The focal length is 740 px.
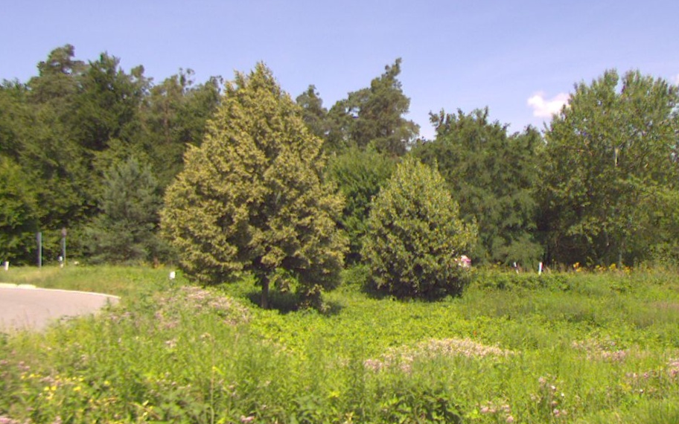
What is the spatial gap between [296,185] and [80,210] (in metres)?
45.8

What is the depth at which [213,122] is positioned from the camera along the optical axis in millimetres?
29734

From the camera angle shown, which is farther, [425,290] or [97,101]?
[97,101]

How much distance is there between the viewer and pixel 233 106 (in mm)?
28172

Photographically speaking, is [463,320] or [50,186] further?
[50,186]

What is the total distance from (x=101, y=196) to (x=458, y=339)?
51.2 metres

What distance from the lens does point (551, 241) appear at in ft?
190

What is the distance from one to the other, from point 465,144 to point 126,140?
110 ft

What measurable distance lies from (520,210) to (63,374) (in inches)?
1996

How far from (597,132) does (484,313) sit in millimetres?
30969

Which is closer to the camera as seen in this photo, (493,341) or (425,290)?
(493,341)

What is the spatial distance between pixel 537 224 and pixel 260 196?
35.9 meters

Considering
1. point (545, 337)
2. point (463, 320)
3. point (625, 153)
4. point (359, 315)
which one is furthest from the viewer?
point (625, 153)

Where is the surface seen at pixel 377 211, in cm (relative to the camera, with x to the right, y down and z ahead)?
(189, 0, 3631)

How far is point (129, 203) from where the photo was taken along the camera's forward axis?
59.9 meters

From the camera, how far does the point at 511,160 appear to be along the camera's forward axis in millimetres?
55078

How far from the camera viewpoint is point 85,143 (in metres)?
73.2

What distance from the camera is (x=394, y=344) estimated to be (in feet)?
70.3

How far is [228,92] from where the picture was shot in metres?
29.1

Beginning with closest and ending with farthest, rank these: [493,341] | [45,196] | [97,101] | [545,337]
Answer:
[545,337]
[493,341]
[45,196]
[97,101]

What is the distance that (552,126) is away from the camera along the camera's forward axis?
60.3m

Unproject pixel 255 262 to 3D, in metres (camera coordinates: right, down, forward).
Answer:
(-3.51, 2.05, 31.20)

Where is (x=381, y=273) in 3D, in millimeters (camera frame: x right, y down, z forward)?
(2075, 2923, 36076)
